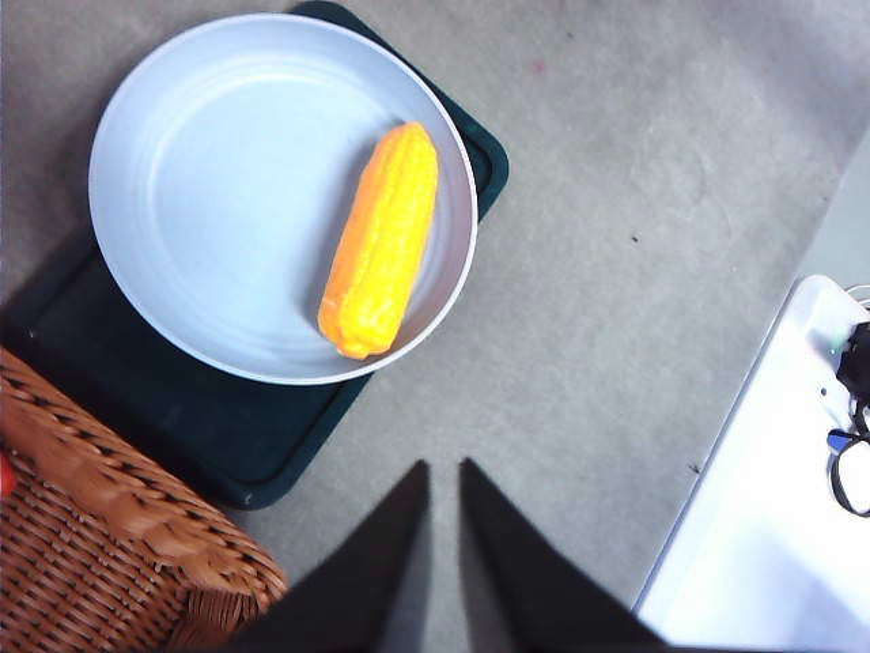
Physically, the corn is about 0.140 meters in length.
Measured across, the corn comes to 0.046 meters.
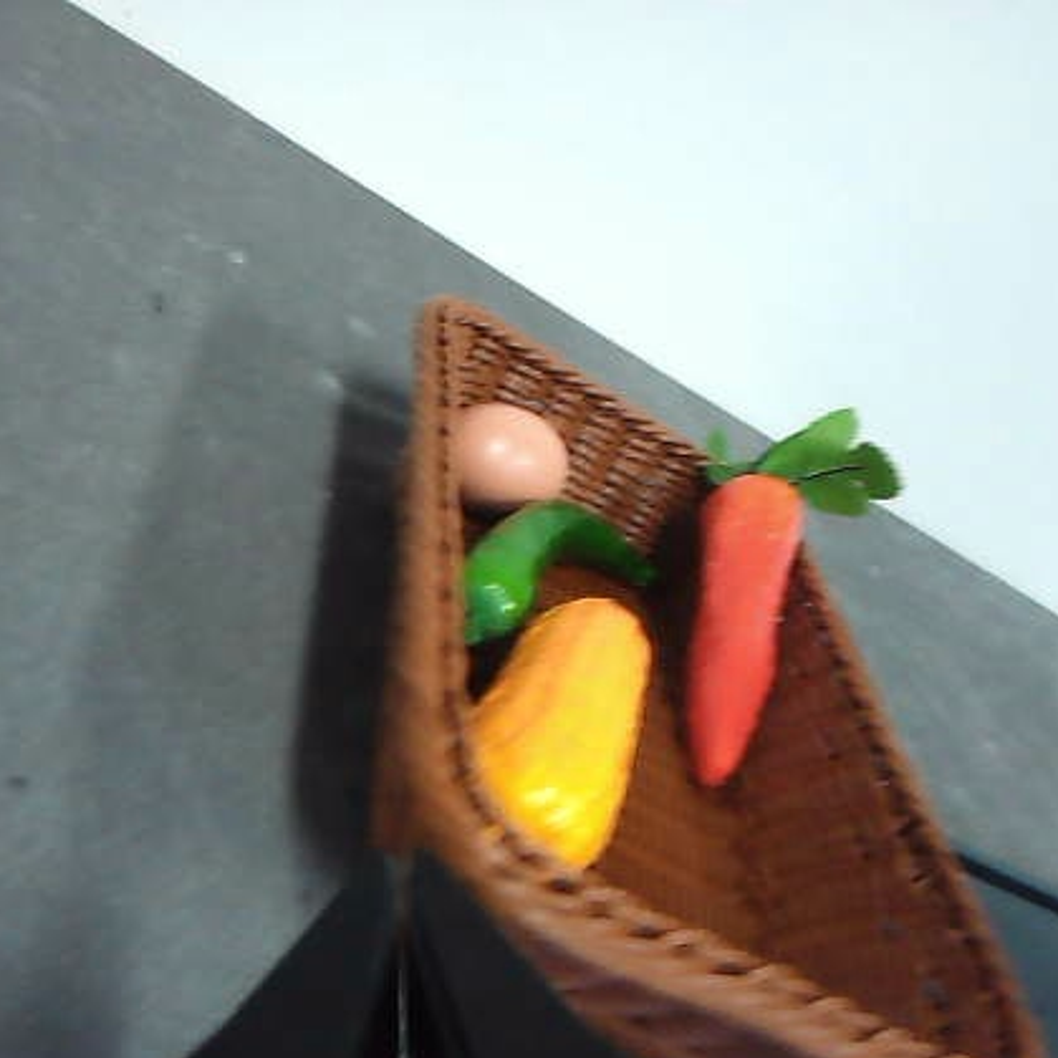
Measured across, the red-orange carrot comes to 0.032 meters.
